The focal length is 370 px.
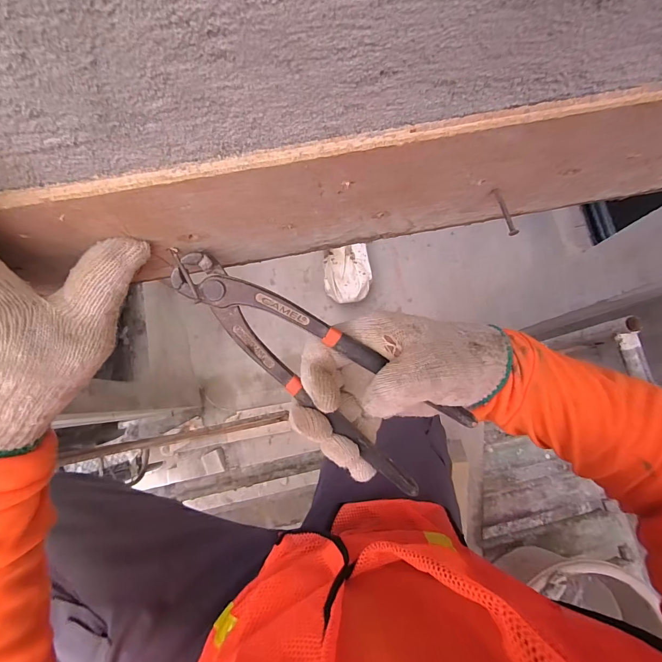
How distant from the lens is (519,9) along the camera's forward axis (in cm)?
12.5

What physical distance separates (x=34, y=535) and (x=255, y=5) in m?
0.291

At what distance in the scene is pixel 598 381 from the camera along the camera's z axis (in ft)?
0.891

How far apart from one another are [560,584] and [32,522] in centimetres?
69.1

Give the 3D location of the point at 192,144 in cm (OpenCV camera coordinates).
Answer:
(-5.9, -8.0, 15.8)

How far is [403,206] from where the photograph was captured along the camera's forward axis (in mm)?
233

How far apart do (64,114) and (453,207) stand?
0.694ft

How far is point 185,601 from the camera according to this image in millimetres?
430

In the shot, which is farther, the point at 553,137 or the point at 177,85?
the point at 553,137

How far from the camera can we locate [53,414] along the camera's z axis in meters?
0.210

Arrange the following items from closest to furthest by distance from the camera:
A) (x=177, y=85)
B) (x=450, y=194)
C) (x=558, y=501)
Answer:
(x=177, y=85)
(x=450, y=194)
(x=558, y=501)

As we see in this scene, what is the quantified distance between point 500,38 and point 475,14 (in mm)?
17

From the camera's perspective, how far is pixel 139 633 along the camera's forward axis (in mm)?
398

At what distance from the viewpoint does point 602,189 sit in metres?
0.260

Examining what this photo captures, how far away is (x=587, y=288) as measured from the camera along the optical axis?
3.338ft

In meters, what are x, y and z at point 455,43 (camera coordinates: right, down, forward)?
(0.045, -0.105, 0.134)

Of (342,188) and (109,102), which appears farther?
(342,188)

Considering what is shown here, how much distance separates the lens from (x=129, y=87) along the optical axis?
5.02 inches

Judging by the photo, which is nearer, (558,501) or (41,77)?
(41,77)

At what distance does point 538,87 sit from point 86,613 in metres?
0.592

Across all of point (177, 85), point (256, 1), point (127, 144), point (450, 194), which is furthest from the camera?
point (450, 194)

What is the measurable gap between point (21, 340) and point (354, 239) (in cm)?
20.2

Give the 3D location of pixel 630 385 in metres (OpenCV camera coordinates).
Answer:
(0.227, 0.041, 0.280)
